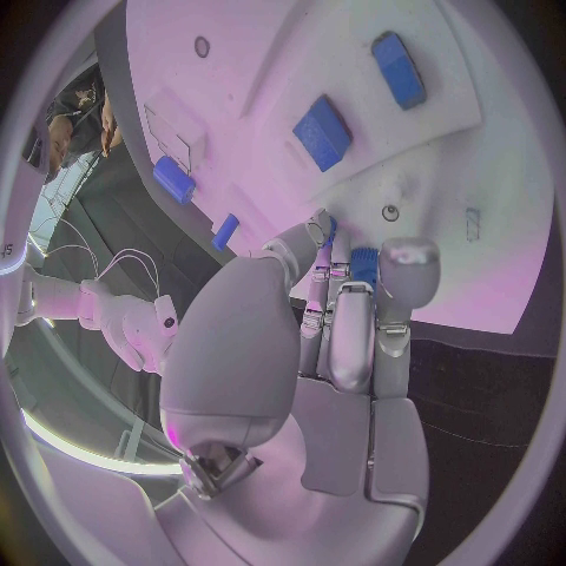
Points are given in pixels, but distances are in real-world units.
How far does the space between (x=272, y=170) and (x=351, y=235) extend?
7.7 cm

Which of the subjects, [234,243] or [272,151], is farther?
[234,243]

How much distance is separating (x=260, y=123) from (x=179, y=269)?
120.3cm

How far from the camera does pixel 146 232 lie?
867 mm

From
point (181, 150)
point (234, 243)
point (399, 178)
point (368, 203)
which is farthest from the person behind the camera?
point (234, 243)

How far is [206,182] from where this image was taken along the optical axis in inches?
6.89

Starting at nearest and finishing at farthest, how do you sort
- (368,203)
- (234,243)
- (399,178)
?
(399,178), (368,203), (234,243)

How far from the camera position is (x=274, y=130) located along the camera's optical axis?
81mm

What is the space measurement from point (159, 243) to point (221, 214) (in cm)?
109.0

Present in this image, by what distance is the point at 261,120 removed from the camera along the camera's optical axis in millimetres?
81

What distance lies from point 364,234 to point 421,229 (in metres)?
0.045

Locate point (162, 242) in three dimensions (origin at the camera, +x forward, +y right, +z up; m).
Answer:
(0.931, -0.896, 0.251)

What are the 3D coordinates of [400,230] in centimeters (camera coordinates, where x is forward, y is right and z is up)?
(9.2, 8.0, 3.1)

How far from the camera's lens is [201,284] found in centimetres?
104.0

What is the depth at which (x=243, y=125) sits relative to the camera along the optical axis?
3.50 inches

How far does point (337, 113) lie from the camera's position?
56 mm

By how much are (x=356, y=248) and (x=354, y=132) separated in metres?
0.088

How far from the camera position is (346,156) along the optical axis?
0.232 ft

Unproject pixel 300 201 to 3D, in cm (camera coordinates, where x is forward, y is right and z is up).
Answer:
(12.2, 1.1, 5.5)

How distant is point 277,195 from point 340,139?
8.2 centimetres

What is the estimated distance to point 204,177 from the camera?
170mm

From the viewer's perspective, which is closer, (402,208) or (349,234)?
(402,208)

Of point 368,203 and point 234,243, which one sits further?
point 234,243
